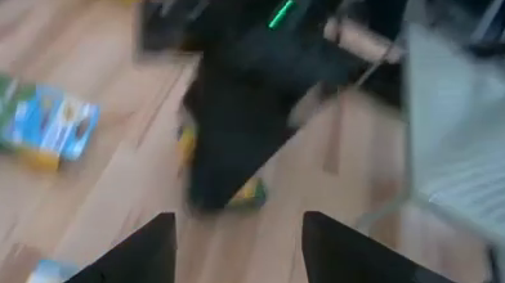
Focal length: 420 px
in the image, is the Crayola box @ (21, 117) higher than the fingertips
Yes
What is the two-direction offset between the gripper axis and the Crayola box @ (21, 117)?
Left: 186 mm and down: 45 mm
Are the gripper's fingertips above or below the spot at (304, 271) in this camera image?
Above
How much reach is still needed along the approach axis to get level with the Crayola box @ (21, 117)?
Approx. 286 mm
